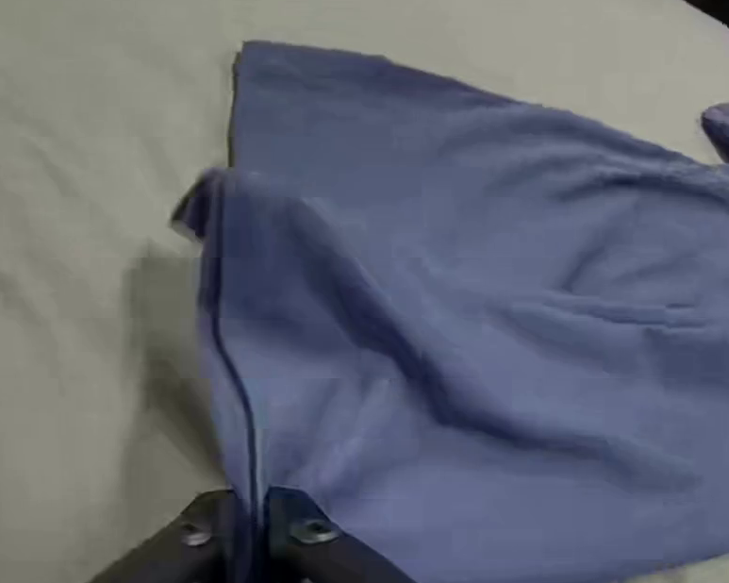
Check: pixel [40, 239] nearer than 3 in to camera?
no
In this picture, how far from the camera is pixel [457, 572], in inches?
I'd estimate 6.2 in.
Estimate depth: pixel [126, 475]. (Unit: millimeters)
The depth is 155 mm.
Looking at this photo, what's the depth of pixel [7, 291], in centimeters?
17.1 cm from the camera.
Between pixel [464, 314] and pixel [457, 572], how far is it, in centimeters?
Around 9.6 cm.
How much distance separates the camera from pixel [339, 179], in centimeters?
That's 24.6 cm.
